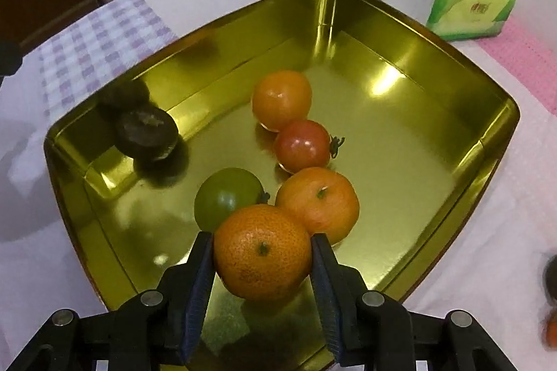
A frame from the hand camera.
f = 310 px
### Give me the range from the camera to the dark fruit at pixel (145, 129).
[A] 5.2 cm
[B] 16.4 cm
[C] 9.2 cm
[B] 16.4 cm

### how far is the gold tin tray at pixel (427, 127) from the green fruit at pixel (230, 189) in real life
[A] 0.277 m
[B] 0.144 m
[B] 0.144 m

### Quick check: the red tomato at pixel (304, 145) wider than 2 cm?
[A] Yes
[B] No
[A] Yes

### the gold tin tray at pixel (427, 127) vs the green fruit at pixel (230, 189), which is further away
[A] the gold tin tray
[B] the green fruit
[A] the gold tin tray

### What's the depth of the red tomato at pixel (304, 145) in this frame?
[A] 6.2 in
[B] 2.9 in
[A] 6.2 in

